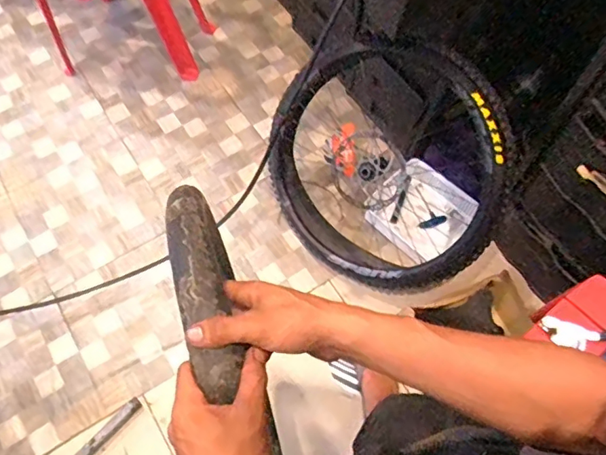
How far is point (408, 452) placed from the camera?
624 millimetres

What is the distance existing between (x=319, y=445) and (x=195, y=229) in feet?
3.29

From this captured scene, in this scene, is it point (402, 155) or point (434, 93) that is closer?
point (434, 93)

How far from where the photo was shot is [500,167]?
4.045 ft

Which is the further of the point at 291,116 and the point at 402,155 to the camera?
the point at 402,155

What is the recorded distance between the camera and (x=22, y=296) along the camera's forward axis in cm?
148.2

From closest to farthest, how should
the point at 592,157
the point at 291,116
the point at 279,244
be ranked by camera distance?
the point at 592,157 < the point at 291,116 < the point at 279,244

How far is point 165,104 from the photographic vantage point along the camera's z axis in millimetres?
1801

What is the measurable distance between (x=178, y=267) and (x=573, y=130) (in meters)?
0.92

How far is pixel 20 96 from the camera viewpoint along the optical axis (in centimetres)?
181.1

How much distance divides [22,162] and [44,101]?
25.6 cm

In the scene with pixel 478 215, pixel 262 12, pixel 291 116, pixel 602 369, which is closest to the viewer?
pixel 602 369

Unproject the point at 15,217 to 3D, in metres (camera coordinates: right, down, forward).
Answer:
(-0.895, -0.031, 1.611)

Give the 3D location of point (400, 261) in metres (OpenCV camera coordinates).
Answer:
(0.270, 0.093, 1.499)

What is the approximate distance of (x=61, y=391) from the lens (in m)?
1.40

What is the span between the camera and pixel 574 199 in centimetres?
117.5

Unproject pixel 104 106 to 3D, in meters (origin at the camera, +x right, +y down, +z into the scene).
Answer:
(-0.693, -0.422, 1.808)

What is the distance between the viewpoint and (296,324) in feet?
1.47

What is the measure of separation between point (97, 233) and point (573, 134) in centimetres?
129.9

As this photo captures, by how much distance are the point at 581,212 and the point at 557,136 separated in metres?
0.17

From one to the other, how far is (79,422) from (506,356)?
1.25 meters

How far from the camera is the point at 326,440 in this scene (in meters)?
1.35

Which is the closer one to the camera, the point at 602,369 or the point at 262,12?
the point at 602,369
